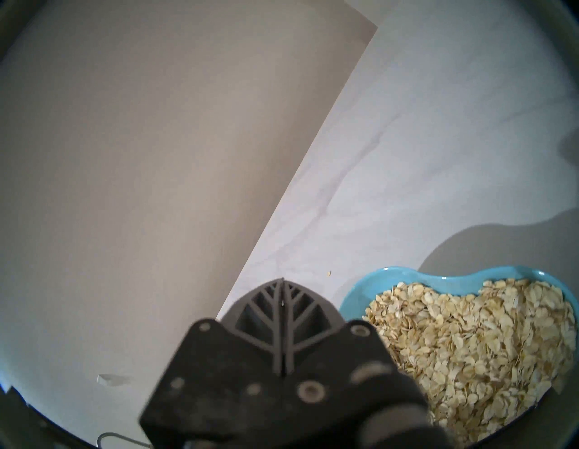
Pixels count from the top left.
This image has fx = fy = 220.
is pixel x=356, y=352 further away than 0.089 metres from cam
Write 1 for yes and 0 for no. 0
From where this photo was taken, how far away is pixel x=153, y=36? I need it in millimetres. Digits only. 622
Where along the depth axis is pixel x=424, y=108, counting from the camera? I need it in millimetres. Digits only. 291
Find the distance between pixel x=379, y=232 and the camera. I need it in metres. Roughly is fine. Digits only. 0.27
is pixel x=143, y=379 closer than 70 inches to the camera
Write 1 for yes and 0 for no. 1
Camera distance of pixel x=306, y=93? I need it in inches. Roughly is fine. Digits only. 32
